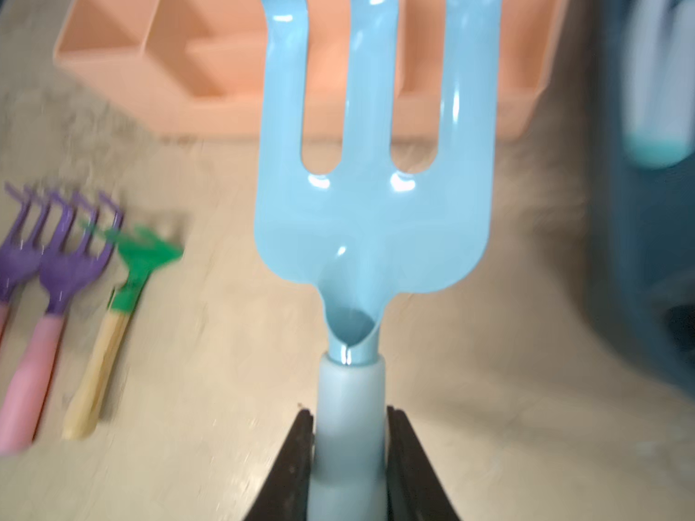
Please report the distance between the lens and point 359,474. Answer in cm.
7.4 centimeters
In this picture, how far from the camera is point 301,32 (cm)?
9.9 centimeters
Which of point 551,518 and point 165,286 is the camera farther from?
point 165,286
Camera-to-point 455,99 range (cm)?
8.9 centimeters
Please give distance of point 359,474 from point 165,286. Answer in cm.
26.1 centimeters
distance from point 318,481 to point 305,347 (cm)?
15.4 centimeters
